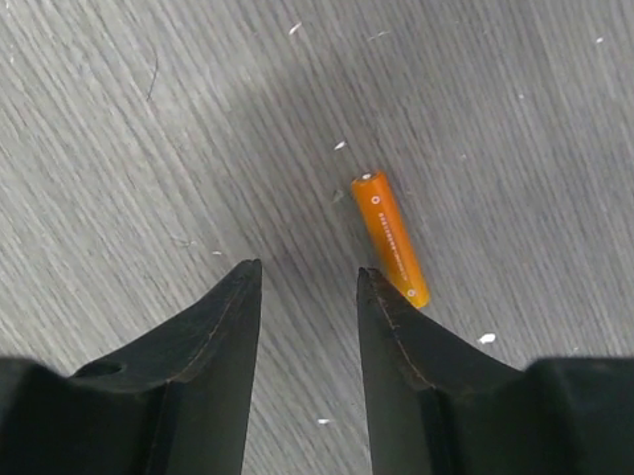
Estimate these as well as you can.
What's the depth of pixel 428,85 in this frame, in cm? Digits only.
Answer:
14.4
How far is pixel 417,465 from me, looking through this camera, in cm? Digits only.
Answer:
6.7
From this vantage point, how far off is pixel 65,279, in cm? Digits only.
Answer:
16.1
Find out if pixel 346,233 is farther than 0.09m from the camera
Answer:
yes
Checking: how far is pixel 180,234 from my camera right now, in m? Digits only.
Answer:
0.157
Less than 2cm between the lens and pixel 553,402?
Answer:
no
